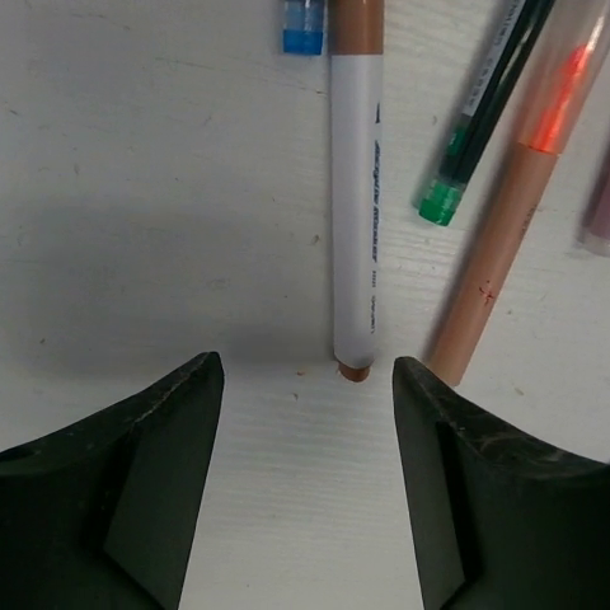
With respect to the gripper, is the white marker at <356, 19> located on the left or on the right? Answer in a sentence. Horizontally, the white marker at <356, 19> is offset from the gripper to the right.
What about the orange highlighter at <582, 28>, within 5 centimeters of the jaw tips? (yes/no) no
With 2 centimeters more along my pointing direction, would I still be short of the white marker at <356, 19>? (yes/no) yes
